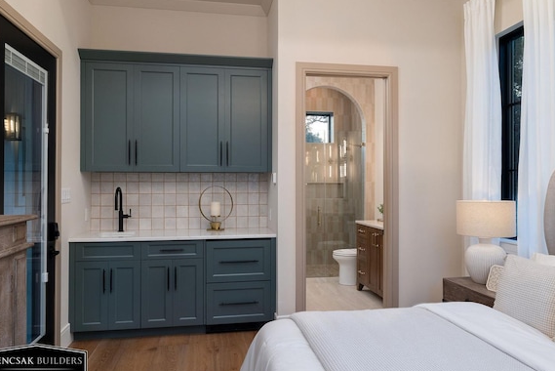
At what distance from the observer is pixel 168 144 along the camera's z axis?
356cm

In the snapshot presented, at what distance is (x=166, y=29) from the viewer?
12.8 ft

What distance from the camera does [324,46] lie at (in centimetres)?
340

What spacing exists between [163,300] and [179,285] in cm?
18

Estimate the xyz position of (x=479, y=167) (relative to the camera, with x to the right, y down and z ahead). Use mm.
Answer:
(1623, -145, 3081)

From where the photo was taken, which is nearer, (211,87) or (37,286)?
(37,286)

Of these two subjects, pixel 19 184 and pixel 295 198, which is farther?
pixel 295 198

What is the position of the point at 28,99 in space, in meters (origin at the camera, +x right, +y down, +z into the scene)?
(-1.59, -0.55, 2.50)

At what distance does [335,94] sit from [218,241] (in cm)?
321

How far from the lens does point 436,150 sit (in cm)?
354

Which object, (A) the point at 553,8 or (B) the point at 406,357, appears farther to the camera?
(A) the point at 553,8

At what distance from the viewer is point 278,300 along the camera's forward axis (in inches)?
133

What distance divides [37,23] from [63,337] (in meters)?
2.30

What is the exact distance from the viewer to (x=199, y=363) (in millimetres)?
2819

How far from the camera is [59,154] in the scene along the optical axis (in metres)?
2.95

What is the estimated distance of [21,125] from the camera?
2.43 meters

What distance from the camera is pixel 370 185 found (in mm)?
5335

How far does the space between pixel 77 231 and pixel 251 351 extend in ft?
7.39

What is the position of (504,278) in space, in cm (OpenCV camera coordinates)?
(113, 46, 190)

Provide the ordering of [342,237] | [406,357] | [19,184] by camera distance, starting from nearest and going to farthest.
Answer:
[406,357] < [19,184] < [342,237]

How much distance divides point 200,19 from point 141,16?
1.86ft

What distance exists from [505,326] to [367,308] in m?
2.48

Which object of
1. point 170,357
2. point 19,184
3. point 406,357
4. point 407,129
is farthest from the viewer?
point 407,129
